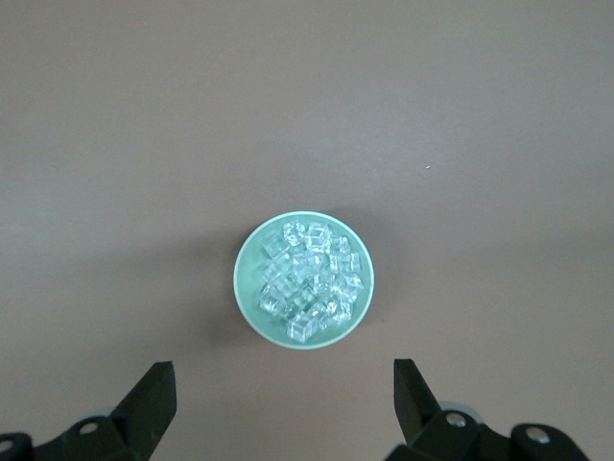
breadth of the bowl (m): 0.13
